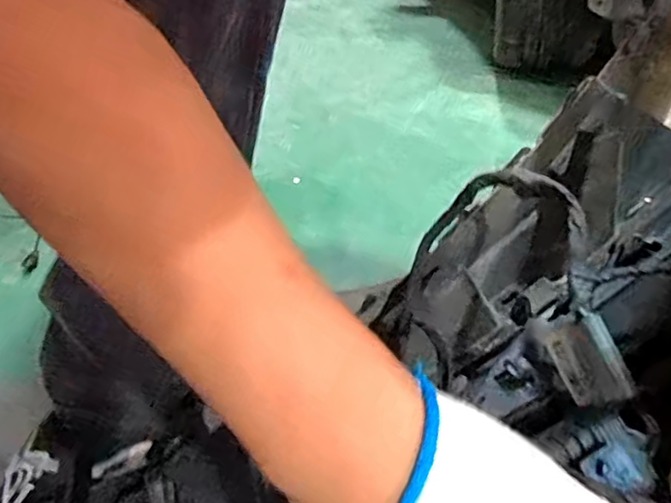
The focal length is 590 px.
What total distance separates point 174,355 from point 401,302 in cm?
25.0

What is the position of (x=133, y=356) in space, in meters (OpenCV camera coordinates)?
(-0.170, 0.087, 0.485)

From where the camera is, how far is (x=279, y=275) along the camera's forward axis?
0.20 meters

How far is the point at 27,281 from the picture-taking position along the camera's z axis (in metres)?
0.82

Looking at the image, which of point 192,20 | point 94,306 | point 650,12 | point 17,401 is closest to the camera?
point 192,20

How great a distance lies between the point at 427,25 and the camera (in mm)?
2150

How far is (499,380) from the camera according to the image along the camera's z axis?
0.38 meters

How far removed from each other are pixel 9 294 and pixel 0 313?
0.162 feet

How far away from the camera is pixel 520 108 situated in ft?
4.33

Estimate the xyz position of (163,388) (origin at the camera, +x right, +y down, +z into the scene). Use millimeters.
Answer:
(-147, 115, 493)

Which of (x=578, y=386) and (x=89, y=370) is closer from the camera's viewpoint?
(x=578, y=386)

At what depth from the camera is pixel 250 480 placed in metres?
0.38

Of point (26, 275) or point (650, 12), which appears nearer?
point (650, 12)

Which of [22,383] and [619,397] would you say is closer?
[619,397]

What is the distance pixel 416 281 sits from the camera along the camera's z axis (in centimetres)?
43.3

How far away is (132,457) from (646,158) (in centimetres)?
49.9

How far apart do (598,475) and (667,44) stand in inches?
12.09

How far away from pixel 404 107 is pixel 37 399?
102.9cm

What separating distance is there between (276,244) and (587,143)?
0.29 metres

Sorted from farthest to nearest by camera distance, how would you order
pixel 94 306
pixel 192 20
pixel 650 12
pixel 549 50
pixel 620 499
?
1. pixel 549 50
2. pixel 94 306
3. pixel 650 12
4. pixel 192 20
5. pixel 620 499

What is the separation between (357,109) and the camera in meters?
1.39

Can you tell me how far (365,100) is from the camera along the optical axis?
1.40 metres

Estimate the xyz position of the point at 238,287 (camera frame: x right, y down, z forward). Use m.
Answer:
(-0.033, 0.012, 0.199)
